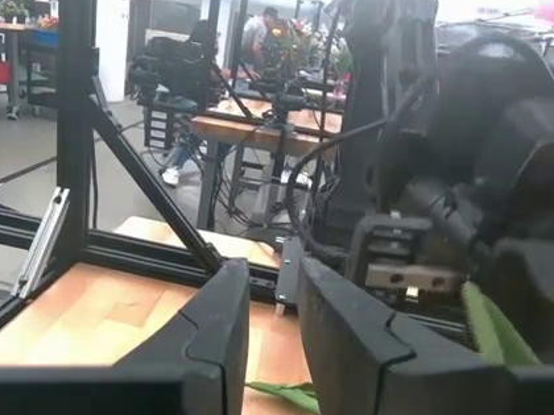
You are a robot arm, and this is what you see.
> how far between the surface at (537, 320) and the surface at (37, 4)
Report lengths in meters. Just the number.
4.672
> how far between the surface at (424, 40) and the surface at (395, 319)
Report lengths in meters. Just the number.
0.388
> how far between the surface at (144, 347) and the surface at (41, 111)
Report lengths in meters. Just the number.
4.721
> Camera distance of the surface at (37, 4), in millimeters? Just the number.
3741
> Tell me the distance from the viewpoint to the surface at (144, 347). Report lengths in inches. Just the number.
2.4
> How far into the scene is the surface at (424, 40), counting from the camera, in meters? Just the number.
0.402
